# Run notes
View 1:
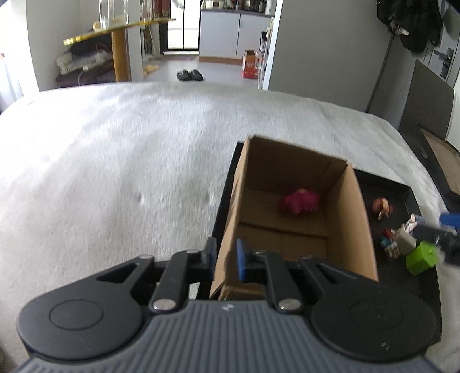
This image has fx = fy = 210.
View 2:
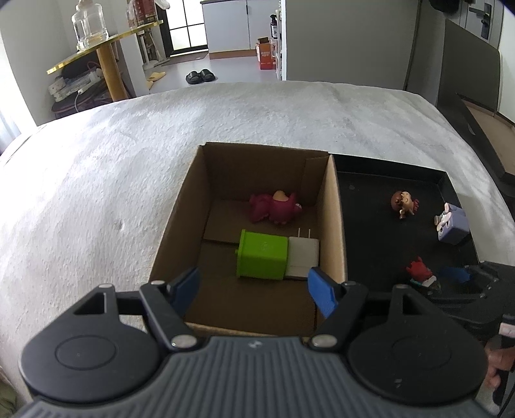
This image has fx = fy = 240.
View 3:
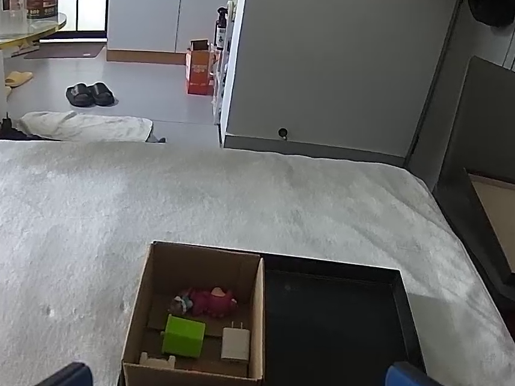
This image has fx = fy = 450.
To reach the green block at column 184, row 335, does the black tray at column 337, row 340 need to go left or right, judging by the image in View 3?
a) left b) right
a) left
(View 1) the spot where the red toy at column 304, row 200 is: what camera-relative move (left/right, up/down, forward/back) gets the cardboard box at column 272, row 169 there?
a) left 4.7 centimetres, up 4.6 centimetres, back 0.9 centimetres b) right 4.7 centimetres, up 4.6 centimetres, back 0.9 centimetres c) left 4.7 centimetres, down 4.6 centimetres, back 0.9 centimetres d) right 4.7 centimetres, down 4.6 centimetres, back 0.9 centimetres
d) right 4.7 centimetres, down 4.6 centimetres, back 0.9 centimetres
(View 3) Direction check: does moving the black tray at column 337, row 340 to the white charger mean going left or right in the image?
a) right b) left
b) left
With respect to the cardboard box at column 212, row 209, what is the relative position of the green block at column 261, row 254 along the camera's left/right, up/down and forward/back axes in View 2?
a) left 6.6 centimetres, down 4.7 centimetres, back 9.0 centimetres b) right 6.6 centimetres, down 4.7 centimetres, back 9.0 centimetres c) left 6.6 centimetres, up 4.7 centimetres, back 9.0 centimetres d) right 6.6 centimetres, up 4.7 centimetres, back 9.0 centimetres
b) right 6.6 centimetres, down 4.7 centimetres, back 9.0 centimetres
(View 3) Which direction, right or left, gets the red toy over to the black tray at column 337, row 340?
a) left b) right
b) right
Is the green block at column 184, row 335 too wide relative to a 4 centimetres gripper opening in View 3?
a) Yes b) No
a) Yes
